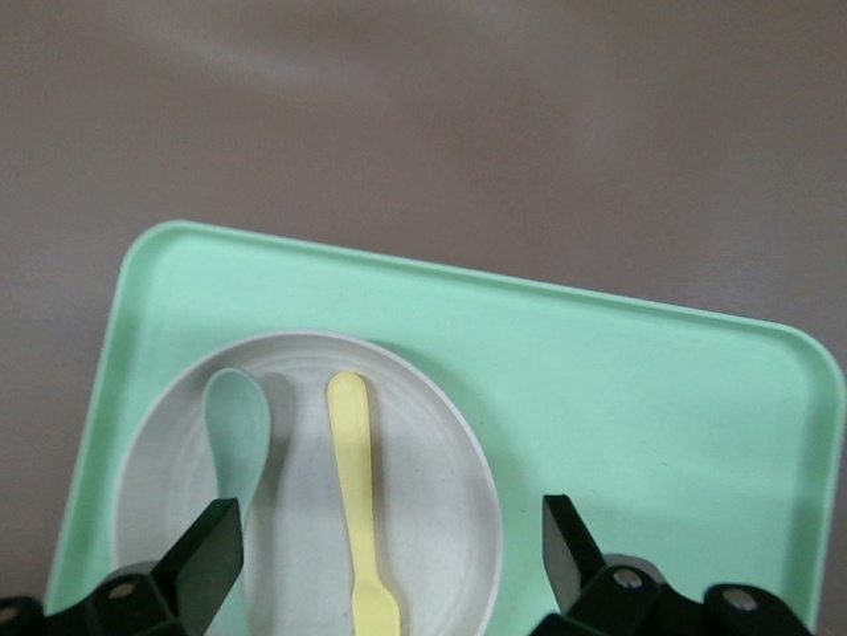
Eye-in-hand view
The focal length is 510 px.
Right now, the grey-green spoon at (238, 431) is 5in from the gripper tips.
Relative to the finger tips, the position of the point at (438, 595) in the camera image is lower.
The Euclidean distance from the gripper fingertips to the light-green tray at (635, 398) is 6in.
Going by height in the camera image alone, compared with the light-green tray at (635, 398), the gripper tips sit lower.
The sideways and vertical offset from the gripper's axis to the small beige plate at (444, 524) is 1in to the right and 2in down.
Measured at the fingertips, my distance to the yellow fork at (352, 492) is 4in.
